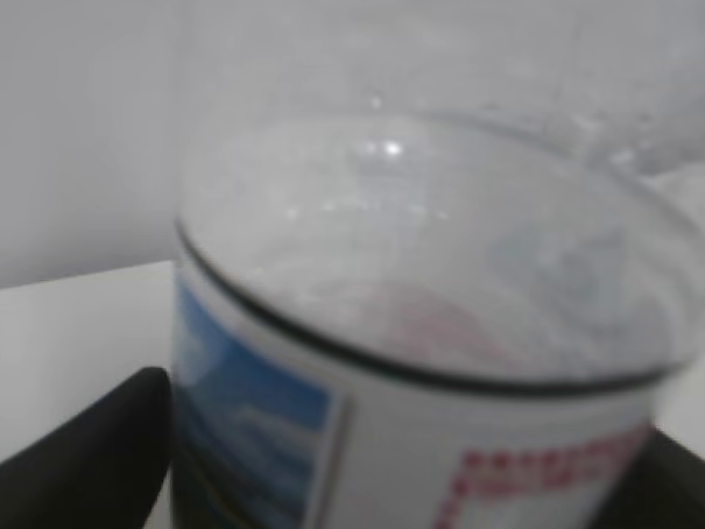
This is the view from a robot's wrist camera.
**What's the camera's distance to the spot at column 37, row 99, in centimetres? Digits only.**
22.5

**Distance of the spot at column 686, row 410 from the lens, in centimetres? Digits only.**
22.5

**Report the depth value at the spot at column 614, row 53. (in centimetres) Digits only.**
40.4

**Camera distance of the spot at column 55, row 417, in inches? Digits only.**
7.2

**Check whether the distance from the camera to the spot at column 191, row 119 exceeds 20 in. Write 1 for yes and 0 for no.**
0

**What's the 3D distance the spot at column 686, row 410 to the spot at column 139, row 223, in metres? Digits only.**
0.249

